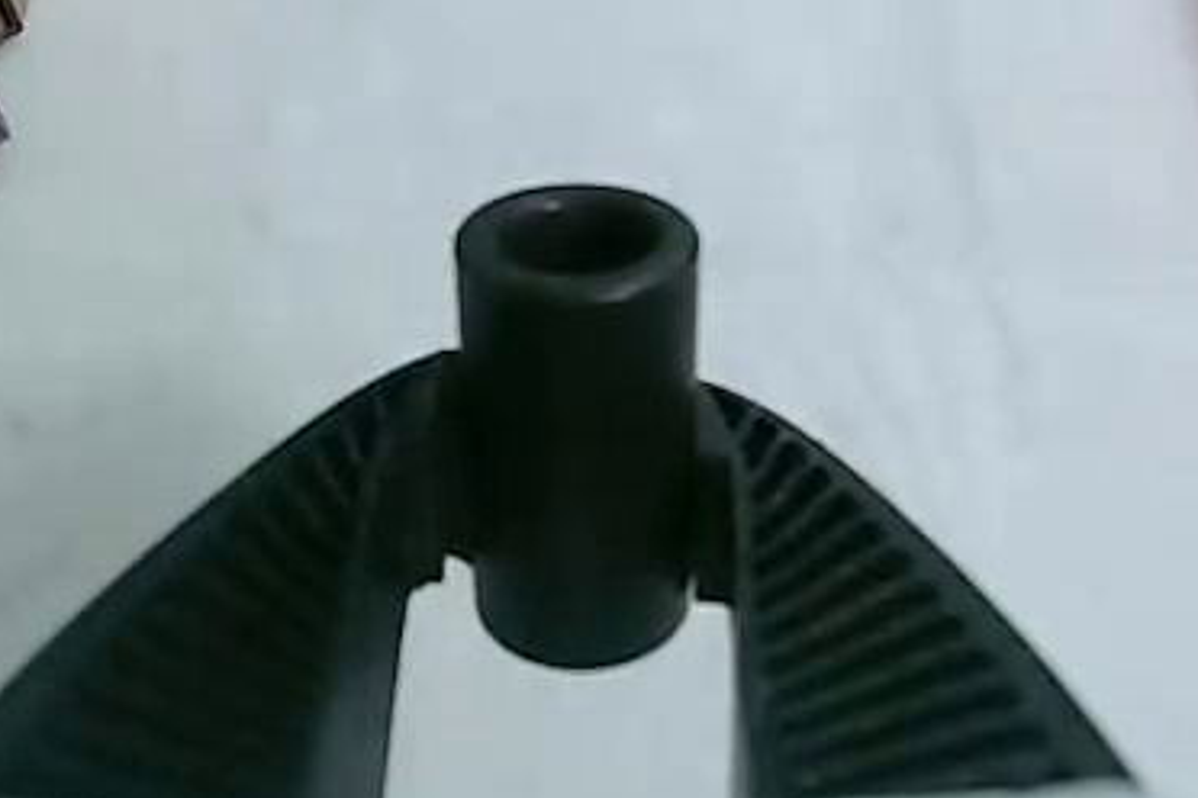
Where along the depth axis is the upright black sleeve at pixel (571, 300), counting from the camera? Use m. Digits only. 0.118
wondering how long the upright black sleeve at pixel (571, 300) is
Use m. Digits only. 0.045
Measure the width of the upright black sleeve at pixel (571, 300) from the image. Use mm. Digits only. 21
